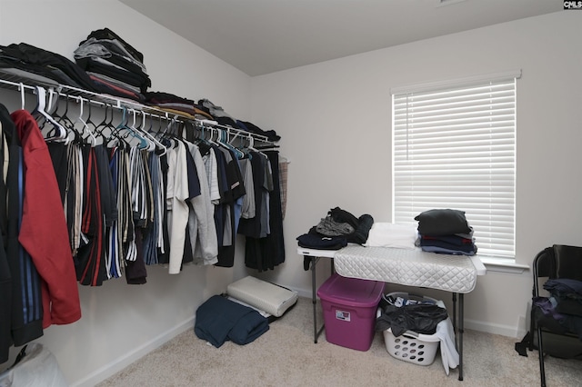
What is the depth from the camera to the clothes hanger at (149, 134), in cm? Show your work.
Edges: (141, 112), (167, 153)
Real size across the line of sight ≈ 30.5 cm
Apparent size = √((167 - 141)² + (153 - 112)²) = 49 px
Focal length ≈ 280 px
Distance = focal length · real size / apparent size = 280 · 30.5 / 49 = 174.3 cm
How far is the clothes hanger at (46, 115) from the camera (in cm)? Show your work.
Edges: (39, 86), (58, 140)
Real size across the line of sight ≈ 26.1 cm
Apparent size = √((58 - 39)² + (140 - 86)²) = 57 px
Distance = focal length · real size / apparent size = 280 · 26.1 / 57 = 128.2 cm
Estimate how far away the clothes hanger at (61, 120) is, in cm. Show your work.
Edges: (56, 91), (68, 143)
Real size across the line of sight ≈ 26.3 cm
Apparent size = √((68 - 56)² + (143 - 91)²) = 53 px
Distance = focal length · real size / apparent size = 280 · 26.3 / 53 = 138.9 cm
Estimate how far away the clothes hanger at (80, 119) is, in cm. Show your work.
Edges: (78, 98), (94, 146)
Real size across the line of sight ≈ 26.5 cm
Apparent size = √((94 - 78)² + (146 - 98)²) = 51 px
Distance = focal length · real size / apparent size = 280 · 26.5 / 51 = 145.5 cm
